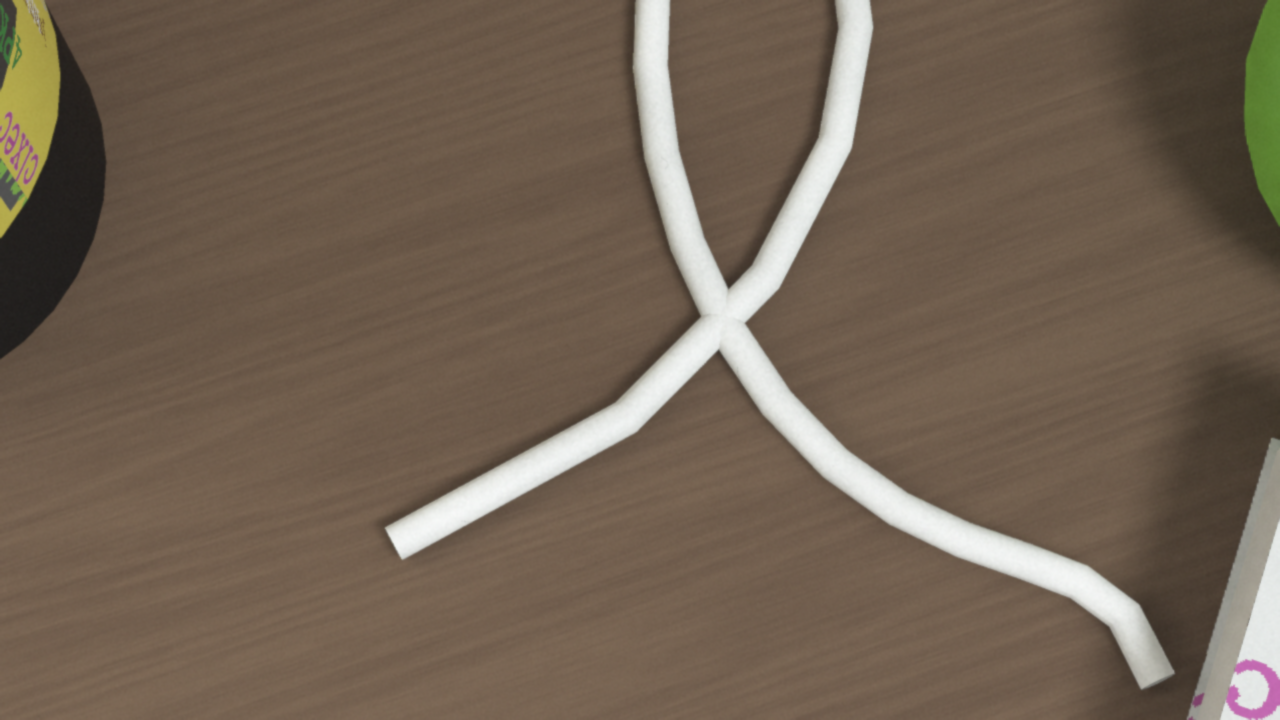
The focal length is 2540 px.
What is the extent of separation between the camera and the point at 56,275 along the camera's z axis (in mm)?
455

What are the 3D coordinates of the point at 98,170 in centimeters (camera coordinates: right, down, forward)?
(-9.9, -3.5, 46.4)

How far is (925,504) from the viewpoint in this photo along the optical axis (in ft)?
1.47

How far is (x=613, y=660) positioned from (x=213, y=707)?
0.07 meters

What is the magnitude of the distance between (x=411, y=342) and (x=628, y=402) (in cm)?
4.2

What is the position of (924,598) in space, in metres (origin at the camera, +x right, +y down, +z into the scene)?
(0.050, 0.042, 0.447)

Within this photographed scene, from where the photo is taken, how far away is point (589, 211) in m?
0.47

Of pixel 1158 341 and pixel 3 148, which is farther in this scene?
pixel 1158 341

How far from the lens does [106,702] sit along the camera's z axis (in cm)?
44.2

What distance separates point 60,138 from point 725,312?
0.12 meters

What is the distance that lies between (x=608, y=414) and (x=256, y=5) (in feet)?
0.35

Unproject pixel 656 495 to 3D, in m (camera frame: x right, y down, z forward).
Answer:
(0.003, 0.024, 0.453)

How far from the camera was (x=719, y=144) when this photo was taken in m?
0.47

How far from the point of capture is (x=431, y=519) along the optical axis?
44.5 cm

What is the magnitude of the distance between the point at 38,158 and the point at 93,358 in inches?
1.91

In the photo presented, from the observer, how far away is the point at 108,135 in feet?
1.55

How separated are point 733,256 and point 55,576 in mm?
134

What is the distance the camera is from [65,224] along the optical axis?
1.474ft

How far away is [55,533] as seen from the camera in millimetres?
451

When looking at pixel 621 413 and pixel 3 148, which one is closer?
pixel 3 148
